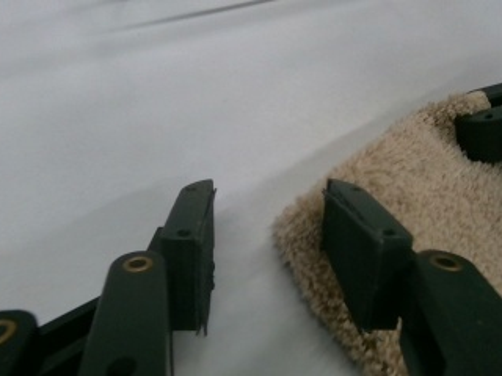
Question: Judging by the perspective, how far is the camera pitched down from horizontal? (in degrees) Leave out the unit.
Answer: 57

